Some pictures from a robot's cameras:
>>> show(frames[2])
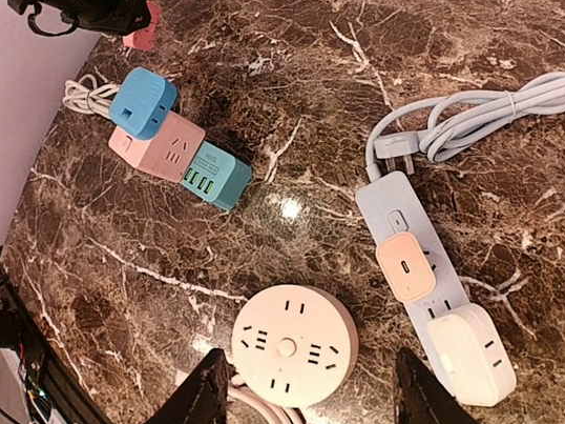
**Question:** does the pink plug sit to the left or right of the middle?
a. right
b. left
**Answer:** b

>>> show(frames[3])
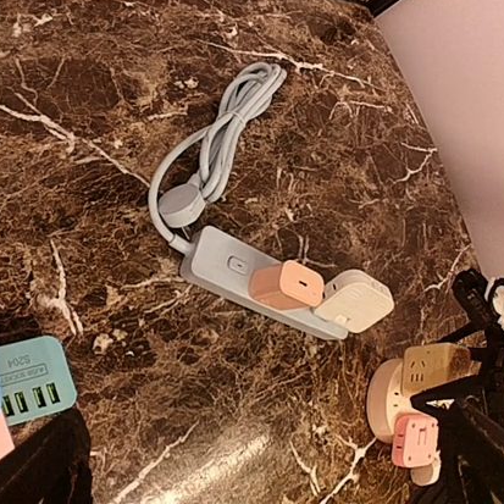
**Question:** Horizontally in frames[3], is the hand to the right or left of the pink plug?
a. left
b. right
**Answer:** a

